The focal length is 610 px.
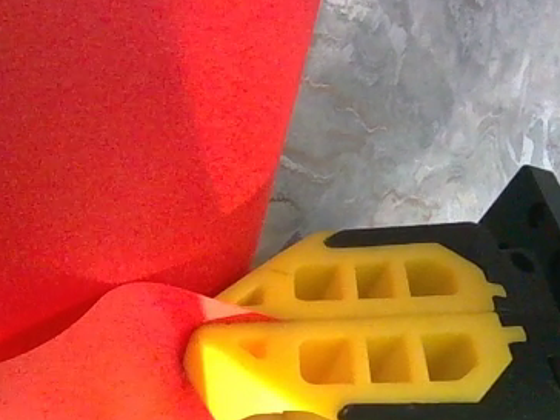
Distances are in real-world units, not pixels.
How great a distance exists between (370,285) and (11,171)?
0.265 feet

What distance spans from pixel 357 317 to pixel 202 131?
0.049m

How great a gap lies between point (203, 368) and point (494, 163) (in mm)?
219

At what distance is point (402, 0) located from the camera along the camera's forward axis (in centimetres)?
17.1

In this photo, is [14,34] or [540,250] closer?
[14,34]

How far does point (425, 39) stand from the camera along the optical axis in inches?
7.47

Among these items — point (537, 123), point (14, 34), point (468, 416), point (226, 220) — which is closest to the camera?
point (14, 34)

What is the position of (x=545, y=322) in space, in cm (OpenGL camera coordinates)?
(5.3, -2.2, -12.0)

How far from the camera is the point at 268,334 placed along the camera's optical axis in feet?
0.393

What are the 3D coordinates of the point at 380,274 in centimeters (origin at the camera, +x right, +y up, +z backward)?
(2.2, -1.5, -13.6)

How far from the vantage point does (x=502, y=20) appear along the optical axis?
0.243 m

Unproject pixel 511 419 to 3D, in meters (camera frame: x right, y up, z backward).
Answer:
(0.040, -0.037, -0.105)

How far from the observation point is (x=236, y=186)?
0.132m

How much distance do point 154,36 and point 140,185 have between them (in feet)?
0.086

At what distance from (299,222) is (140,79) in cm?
6.9

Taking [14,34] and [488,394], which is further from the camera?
[488,394]

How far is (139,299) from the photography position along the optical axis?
11.4 centimetres

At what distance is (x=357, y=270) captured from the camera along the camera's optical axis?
13.4cm

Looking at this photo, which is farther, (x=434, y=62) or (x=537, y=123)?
(x=537, y=123)

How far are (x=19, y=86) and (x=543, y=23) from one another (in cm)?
27.6

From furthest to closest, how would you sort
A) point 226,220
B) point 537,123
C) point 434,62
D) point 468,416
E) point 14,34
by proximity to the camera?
point 537,123 > point 434,62 > point 226,220 > point 468,416 > point 14,34

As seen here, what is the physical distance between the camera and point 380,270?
0.135 metres

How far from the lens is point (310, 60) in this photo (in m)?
0.142
